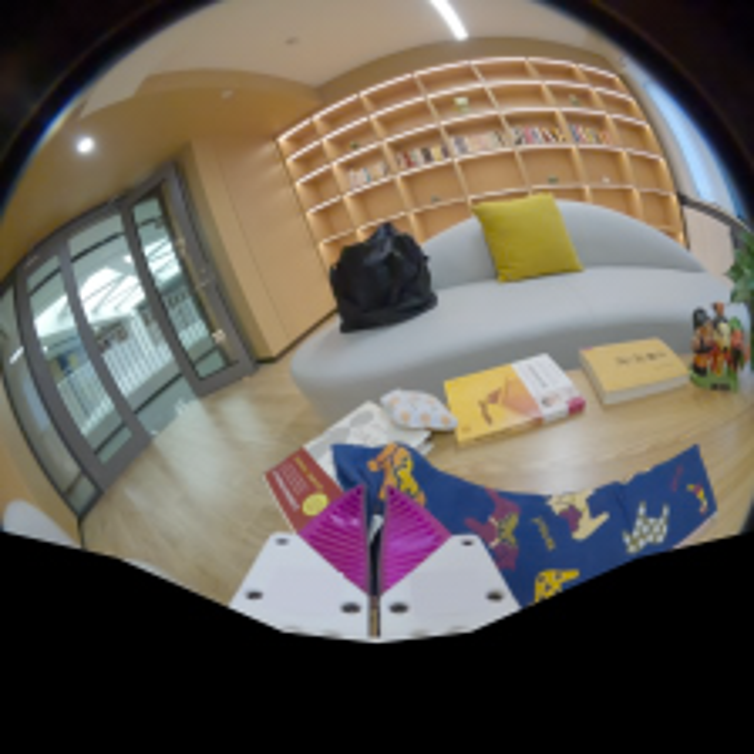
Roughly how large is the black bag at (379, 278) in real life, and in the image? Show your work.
True size ≈ 29.2 cm
Edge pixels: (370, 240), (391, 322)
Size in pixels = √((391 - 370)² + (322 - 240)²) = 85 px
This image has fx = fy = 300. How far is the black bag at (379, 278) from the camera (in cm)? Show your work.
Depth = focal length × true size / size in pixels = 300 × 29.2 / 85 = 103.1 cm
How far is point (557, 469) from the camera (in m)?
0.296
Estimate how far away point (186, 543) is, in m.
0.902
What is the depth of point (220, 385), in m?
2.345
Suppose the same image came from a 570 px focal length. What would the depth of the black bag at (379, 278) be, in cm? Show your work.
Depth = focal length × true size / size in pixels = 570 × 29.2 / 85 = 195.8 cm
